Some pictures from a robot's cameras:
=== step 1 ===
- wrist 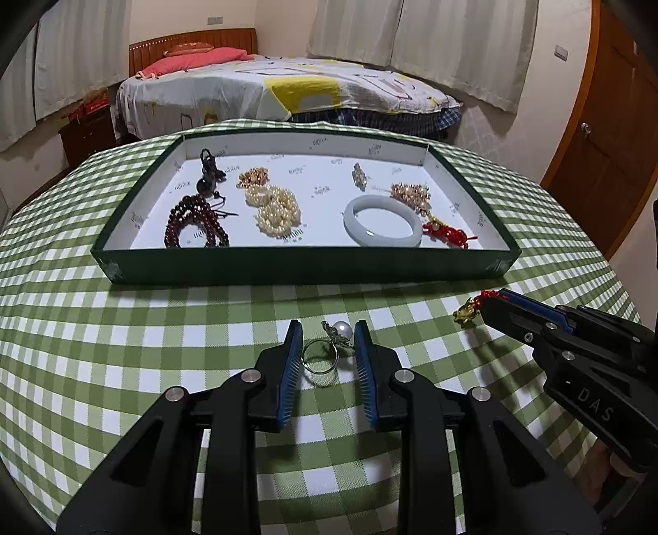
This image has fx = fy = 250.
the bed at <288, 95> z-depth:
443 millimeters
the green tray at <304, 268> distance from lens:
151 millimeters
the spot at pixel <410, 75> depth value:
1292 millimeters
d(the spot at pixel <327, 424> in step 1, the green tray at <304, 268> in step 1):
89 millimeters
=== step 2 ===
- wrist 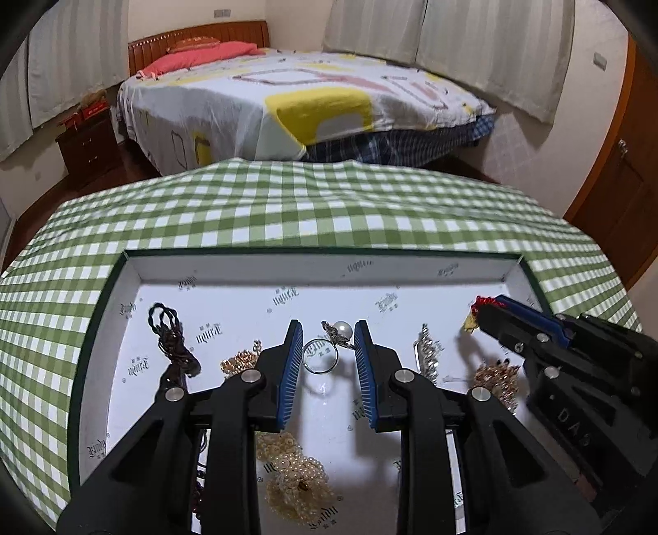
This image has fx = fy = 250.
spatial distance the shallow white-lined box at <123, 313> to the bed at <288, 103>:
324 millimeters
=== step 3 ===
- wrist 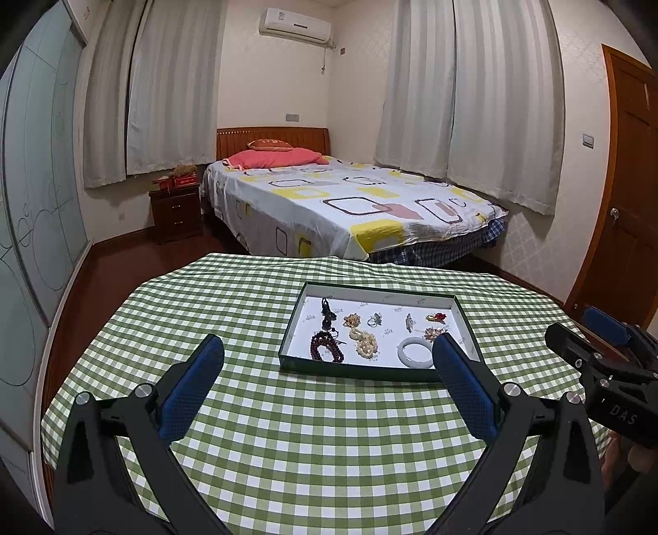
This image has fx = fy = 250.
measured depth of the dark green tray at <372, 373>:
344 millimeters
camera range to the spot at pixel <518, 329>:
449 millimeters
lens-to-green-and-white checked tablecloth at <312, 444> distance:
258 millimeters
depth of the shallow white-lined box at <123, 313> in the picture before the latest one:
139 millimeters
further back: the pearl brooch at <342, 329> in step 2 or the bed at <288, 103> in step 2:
the bed
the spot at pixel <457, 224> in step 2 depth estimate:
236 millimeters
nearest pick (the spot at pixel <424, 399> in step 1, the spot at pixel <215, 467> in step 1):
the spot at pixel <215, 467> in step 1
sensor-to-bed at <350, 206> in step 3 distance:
938 millimeters
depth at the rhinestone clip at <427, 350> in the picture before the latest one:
151 millimeters
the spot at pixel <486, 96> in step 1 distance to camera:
1062 millimeters
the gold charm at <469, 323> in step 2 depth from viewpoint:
160 millimeters
